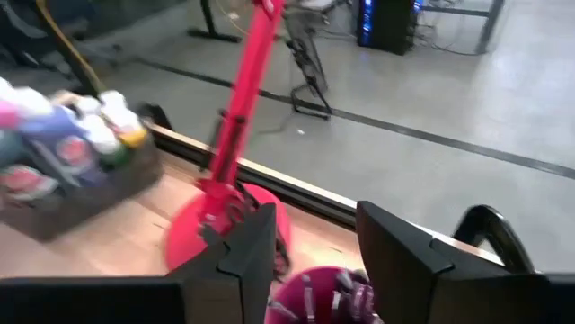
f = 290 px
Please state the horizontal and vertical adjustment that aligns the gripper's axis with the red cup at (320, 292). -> Move 0.7 cm to the right and 9.1 cm down.
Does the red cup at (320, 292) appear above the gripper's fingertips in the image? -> No.
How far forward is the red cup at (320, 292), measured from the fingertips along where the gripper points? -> 5.2 cm along the approach axis.
